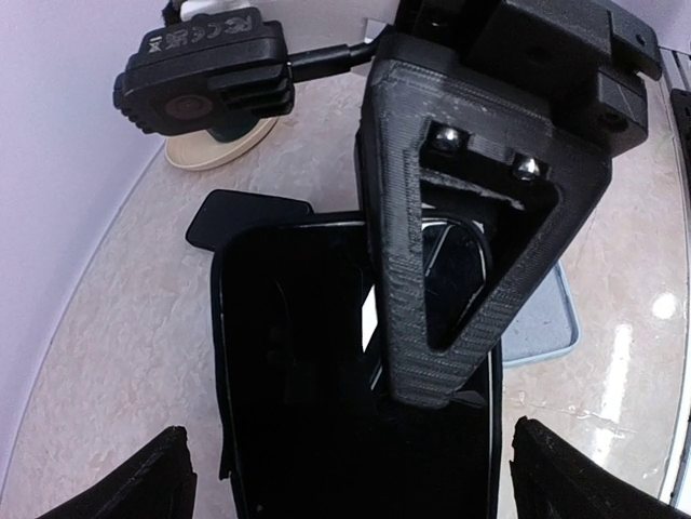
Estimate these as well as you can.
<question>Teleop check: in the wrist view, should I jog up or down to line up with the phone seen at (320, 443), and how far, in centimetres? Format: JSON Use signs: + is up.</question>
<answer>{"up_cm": 0.4}</answer>
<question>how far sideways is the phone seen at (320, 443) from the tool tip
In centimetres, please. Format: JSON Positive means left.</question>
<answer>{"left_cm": 0.8}</answer>
